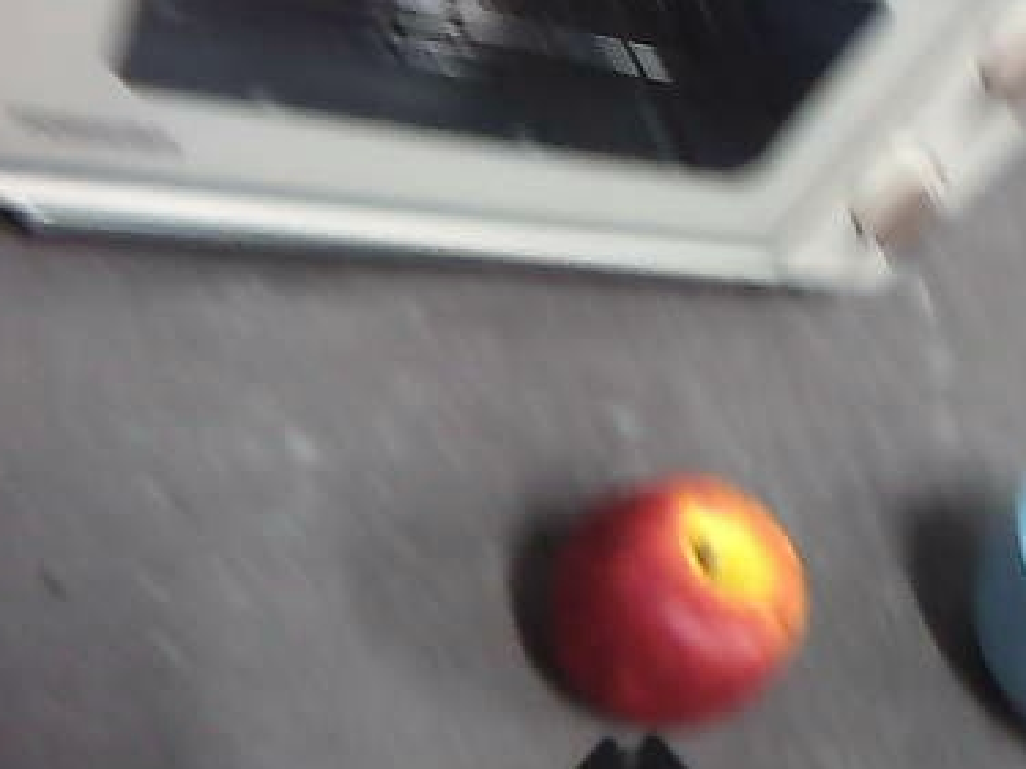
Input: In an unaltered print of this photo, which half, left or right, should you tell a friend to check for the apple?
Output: Right.
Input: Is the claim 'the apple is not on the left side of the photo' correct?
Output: Yes.
